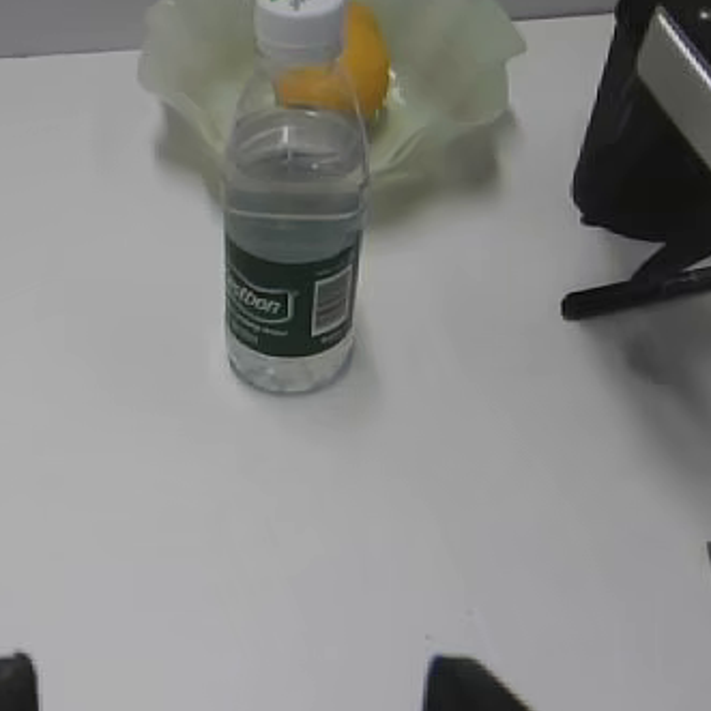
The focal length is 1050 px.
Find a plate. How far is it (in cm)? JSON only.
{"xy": [460, 69], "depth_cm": 59.7}
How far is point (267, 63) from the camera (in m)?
0.385
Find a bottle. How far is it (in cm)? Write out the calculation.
Location: (299, 211)
Opposite edges: (224, 183), (368, 183)
Size in pixels = 368 − 224 = 144 px
True size ≈ 5.6 cm
Depth = focal length × true size ÷ size in pixels = 1050 × 5.6 ÷ 144 = 40.8 cm
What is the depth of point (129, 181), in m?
0.586
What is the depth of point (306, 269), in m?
0.421
